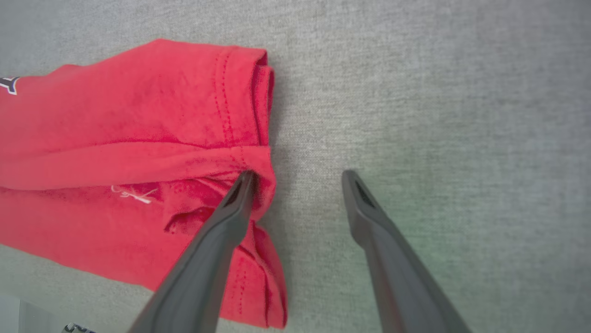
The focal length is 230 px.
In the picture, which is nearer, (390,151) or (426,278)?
(426,278)

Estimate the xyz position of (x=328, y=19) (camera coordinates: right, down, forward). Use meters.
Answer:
(0.016, -0.070, 0.108)

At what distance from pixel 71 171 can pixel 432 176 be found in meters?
0.195

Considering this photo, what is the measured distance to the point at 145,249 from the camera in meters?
0.131

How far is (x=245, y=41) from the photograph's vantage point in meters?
0.119

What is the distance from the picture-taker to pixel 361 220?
0.261 ft

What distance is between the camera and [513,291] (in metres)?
0.088

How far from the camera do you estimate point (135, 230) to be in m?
0.133

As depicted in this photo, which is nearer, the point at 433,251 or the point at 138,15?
the point at 433,251

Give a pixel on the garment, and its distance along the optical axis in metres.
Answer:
(115, 139), 0.129 metres

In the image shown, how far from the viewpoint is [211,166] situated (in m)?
0.105

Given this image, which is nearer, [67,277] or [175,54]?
[175,54]

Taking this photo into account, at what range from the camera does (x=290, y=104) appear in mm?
111

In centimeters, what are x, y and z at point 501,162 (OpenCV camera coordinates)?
(8.4, -0.1, 8.9)

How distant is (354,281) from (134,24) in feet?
0.660

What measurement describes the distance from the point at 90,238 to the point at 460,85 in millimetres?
224

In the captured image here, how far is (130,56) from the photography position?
115 mm

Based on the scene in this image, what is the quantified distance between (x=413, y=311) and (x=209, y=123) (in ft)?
0.333
